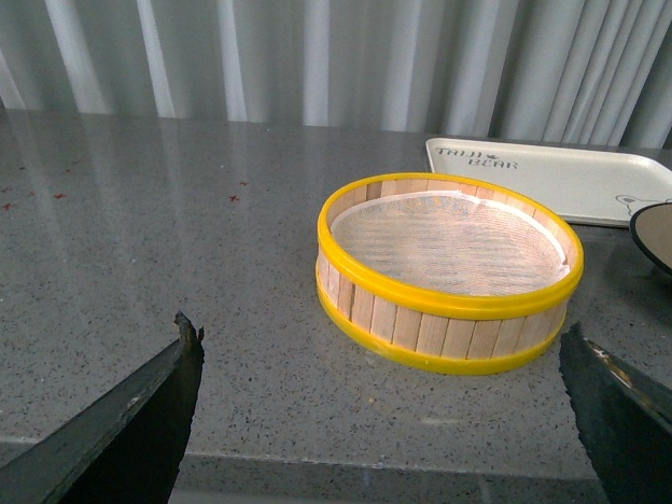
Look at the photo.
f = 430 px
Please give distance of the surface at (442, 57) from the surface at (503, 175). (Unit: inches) about 9.8 inches
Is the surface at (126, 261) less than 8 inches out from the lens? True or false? false
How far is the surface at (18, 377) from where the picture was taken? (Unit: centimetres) about 28.2 centimetres
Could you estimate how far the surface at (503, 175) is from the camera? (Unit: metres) about 0.650 metres
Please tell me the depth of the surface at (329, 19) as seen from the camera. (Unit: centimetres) about 70.6 centimetres
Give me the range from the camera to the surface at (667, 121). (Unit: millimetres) about 770 millimetres
